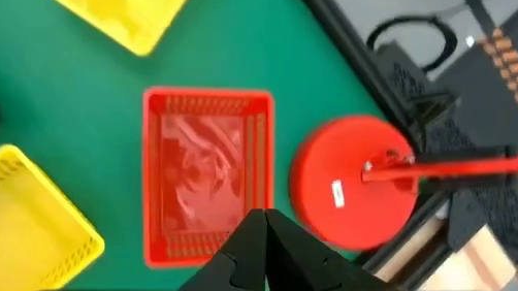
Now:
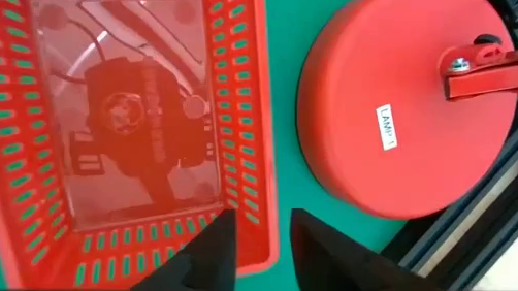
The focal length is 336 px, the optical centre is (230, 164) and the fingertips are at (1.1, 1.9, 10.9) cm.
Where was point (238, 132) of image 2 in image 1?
[256, 188]
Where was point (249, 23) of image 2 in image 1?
[265, 132]
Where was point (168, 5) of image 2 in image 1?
[225, 121]
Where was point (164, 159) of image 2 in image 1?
[214, 202]
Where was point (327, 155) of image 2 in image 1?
[304, 207]
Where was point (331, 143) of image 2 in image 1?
[306, 201]
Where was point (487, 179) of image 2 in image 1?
[407, 230]
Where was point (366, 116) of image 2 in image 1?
[326, 187]
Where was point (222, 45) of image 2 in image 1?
[251, 142]
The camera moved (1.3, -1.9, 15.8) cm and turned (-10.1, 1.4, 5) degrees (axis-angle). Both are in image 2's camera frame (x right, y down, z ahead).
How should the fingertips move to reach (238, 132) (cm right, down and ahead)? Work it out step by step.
Match in image 1: (256, 188)
Lens distortion: small
With the camera's turn undone = (256, 188) rotated by (10.1, -1.4, -5) degrees = (247, 127)
Parallax in x = 247 − 238 = 9 px, too small to triangulate
Estimated depth ≈ 16.5 cm
Right of the camera = (x − centre x) × depth / focal length = (238 − 230) × 16.5 / 336 = 0.4 cm
Down from the camera = (y − centre y) × depth / focal length = (132 − 164) × 16.5 / 336 = -1.6 cm
From the fingertips = (right, down, depth) − fingertips = (0.4, -1.6, 16.5) − (1.1, 1.9, 10.9) = (-0.7, -3.5, 5.6) cm
Between the fingers? no
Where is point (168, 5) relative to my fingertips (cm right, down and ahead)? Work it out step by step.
Match in image 1: (225, 121)
Lens distortion: small
With the camera's turn undone = (225, 121) rotated by (10.1, -1.4, -5) degrees = (210, 60)
Parallax in y = 60 − 5 = 55 px
Pixels from centre = 60 − 164 = -104 px
Depth = (focal length × move down − pixels from centre × move ahead) / parallax = (336 × (-1.9) − (-104) × 15.8) / 55 = (-638.4 − (-1643.2)) / 55 = 1004.8 / 55 = 18.3 cm
Right of the camera = (x − centre x) × depth / focal length = (168 − 230) × 18.3 / 336 = -3.4 cm
Down from the camera = (y − centre y) × depth / focal length = (5 − 164) × 18.3 / 336 = -8.7 cm
From the fingertips = (right, down, depth) − fingertips = (-3.4, -8.7, 18.3) − (1.1, 1.9, 10.9) = (-4.5, -10.6, 7.4) cm
Between the fingers? no
